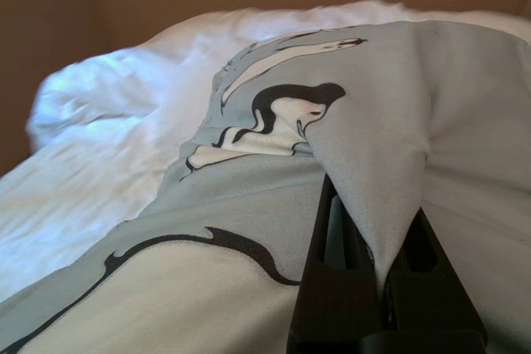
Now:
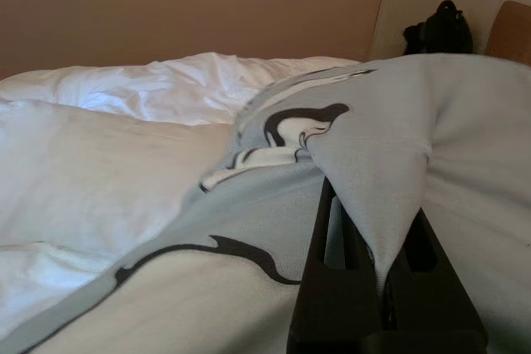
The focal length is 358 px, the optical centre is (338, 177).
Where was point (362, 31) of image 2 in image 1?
out of view
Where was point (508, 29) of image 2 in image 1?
out of view
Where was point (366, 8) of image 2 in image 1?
out of view
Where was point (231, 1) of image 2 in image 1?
out of view
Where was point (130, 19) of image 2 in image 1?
out of view
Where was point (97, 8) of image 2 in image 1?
out of view
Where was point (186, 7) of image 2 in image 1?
out of view
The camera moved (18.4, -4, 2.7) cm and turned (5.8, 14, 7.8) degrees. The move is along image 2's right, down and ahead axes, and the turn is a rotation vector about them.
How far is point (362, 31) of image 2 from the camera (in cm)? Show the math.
Same point in image 1: out of view, so can't triangulate
Depth by eye ≈ 214.1 cm
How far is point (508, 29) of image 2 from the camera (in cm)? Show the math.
Same point in image 1: out of view, so can't triangulate
Depth by eye ≈ 146.6 cm
